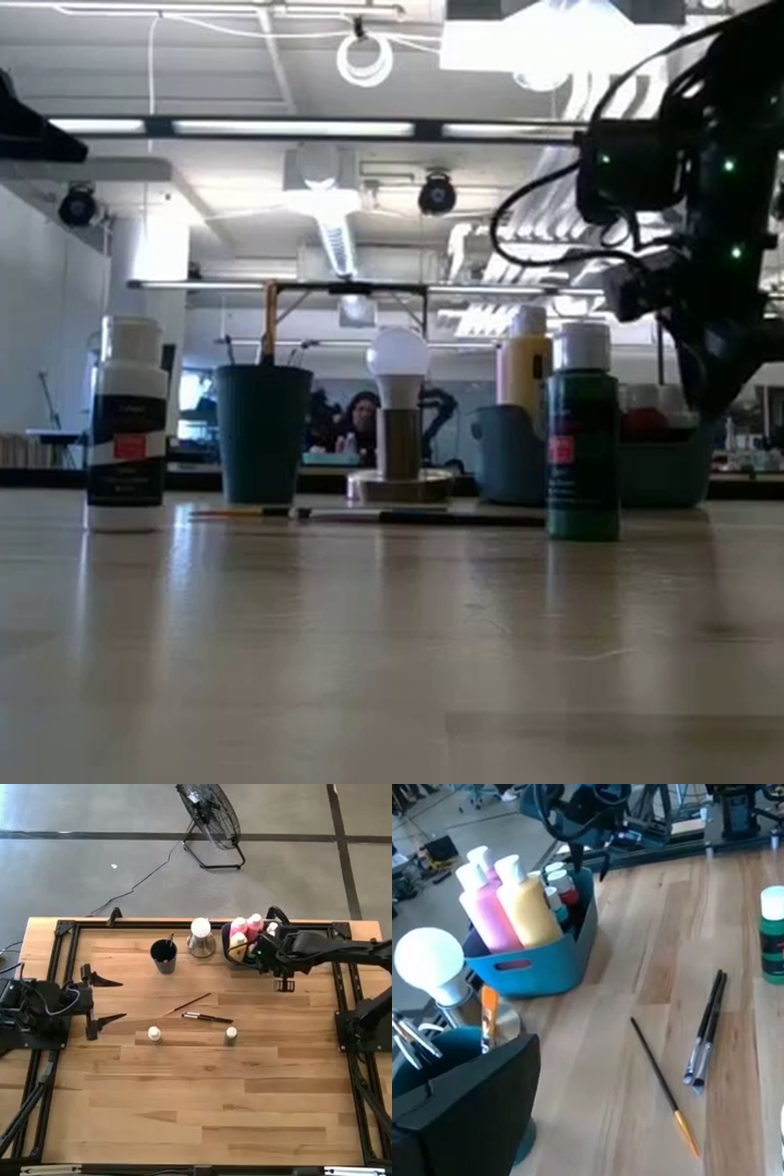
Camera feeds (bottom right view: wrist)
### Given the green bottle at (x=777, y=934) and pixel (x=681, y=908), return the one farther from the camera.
pixel (x=681, y=908)

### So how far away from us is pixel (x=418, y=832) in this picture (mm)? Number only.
4388

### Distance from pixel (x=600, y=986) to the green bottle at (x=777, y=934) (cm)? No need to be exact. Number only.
22

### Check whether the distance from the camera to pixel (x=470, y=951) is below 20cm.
No.

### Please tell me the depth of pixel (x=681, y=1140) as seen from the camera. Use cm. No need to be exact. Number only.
30

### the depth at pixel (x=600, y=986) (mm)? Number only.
493

